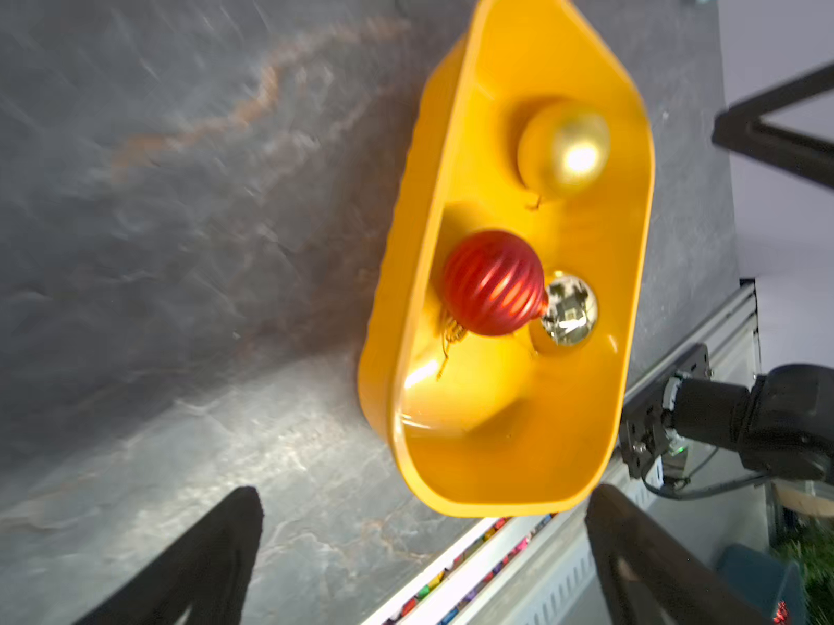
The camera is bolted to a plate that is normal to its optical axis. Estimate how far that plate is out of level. About 33 deg.
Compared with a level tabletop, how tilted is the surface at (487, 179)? About 2 deg.
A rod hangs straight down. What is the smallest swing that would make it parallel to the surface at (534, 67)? About 5 deg.
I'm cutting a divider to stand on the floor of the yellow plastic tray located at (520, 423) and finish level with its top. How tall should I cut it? About 6.6 cm.
